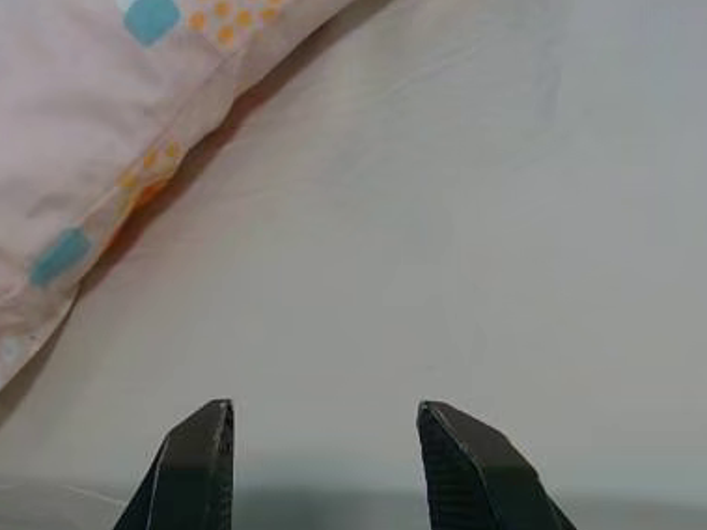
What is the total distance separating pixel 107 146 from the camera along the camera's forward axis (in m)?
0.354

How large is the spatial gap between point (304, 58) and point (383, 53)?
0.045 m

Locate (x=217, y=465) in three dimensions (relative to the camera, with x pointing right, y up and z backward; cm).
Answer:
(-1.7, -2.4, -8.9)

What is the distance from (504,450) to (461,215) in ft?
0.923

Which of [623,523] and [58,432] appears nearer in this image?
[623,523]

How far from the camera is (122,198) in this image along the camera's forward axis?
372mm

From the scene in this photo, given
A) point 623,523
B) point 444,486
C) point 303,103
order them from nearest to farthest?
point 444,486, point 623,523, point 303,103

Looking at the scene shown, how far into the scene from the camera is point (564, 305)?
13.34 inches

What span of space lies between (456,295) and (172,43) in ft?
0.578

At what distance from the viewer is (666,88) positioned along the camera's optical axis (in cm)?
37.2

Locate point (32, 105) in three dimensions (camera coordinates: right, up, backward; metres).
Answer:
(-0.147, 0.073, -0.339)

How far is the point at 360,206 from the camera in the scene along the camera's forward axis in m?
0.388

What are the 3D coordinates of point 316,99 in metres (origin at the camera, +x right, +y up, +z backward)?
(-0.022, 0.090, -0.424)

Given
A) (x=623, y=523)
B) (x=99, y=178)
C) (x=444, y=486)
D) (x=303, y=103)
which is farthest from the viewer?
(x=303, y=103)

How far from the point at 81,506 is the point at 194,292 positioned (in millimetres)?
130

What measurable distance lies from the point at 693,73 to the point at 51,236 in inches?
12.05

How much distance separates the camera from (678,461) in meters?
0.303

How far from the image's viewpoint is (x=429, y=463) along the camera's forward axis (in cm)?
11.3

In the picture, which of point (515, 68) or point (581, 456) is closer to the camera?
point (581, 456)

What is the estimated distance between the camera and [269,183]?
0.408 metres

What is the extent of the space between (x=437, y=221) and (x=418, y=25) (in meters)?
0.120

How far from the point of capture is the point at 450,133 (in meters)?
0.392

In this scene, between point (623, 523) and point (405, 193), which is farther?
point (405, 193)
